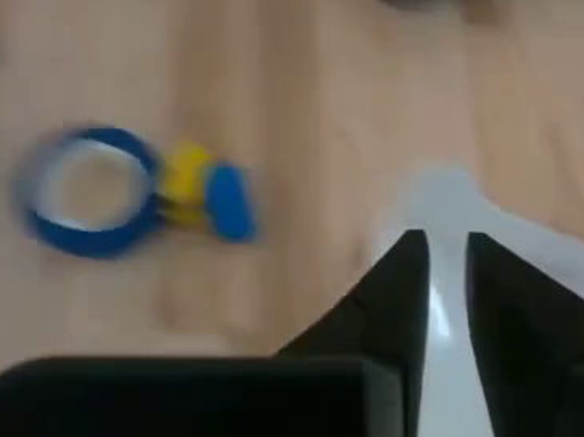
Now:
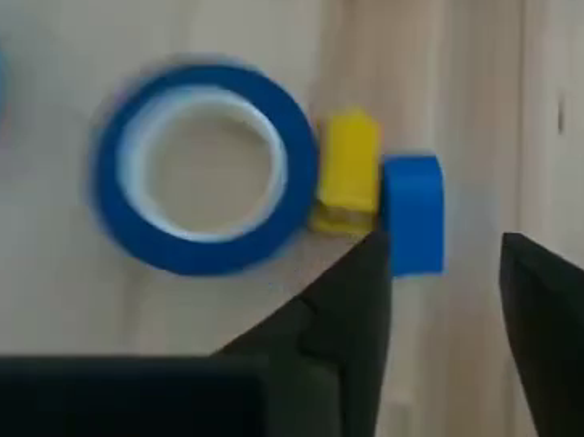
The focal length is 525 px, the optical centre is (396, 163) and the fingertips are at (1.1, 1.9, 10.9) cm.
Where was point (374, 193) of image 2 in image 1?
[203, 192]
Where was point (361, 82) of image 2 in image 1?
[199, 128]
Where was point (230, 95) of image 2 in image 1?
[104, 144]
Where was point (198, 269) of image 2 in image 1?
[95, 249]
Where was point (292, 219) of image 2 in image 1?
[148, 213]
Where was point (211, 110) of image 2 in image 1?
[95, 156]
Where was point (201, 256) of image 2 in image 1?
[95, 238]
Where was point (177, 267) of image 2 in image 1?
[83, 250]
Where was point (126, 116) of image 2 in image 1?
[39, 165]
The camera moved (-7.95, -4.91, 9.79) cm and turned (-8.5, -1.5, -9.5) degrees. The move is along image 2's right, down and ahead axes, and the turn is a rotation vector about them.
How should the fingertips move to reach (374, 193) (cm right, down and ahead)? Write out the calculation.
Same point in image 1: (203, 192)
Lens distortion: small
Without the rotation = (203, 192) rotated by (8.5, 1.5, 9.5) degrees = (221, 83)
Shift in x = 221 - 374 = -153 px
Pixels from centre = 221 - 396 = -175 px
Depth = (focal length * move right - pixels from centre * move ahead) / shift = (525 * (-7.95) - (-175) * 9.79) / (-153) = (-4173.75 - (-1713.25)) / (-153) = -2460.5 / (-153) = 16.1 cm
Right of the camera = (x - centre x) * depth / focal length = (374 - 396) * 16.1 / 525 = -0.7 cm
Down from the camera = (y - centre y) * depth / focal length = (193 - 163) * 16.1 / 525 = 0.9 cm
From the fingertips = (right, down, depth) - fingertips = (-0.7, 0.9, 16.1) - (1.1, 1.9, 10.9) = (-1.8, -1.0, 5.2) cm
Between the fingers? no
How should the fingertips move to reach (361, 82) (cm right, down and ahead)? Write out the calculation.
Same point in image 1: (199, 128)
Lens distortion: small
Without the rotation = (199, 128) rotated by (8.5, 1.5, 9.5) degrees = (225, 18)
Shift in x = 225 - 361 = -136 px
Pixels from centre = 225 - 396 = -171 px
Depth = (focal length * move right - pixels from centre * move ahead) / shift = (525 * (-7.95) - (-171) * 9.79) / (-136) = (-4173.75 - (-1674.09)) / (-136) = -2499.66 / (-136) = 18.4 cm
Right of the camera = (x - centre x) * depth / focal length = (361 - 396) * 18.4 / 525 = -1.2 cm
Down from the camera = (y - centre y) * depth / focal length = (82 - 163) * 18.4 / 525 = -2.8 cm
From the fingertips = (right, down, depth) - fingertips = (-1.2, -2.8, 18.4) - (1.1, 1.9, 10.9) = (-2.3, -4.7, 7.5) cm
Between the fingers? no
